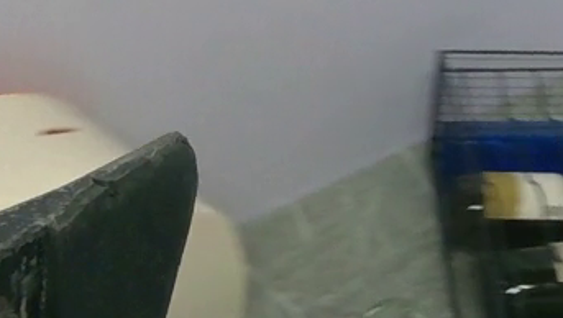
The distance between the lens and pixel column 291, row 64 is 672 mm.
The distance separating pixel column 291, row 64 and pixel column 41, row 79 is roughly 218 mm.
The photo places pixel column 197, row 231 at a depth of 467 mm.
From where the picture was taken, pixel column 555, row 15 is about 852 mm away.
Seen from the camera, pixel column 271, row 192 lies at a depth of 755 mm.
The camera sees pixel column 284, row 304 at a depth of 677 mm.
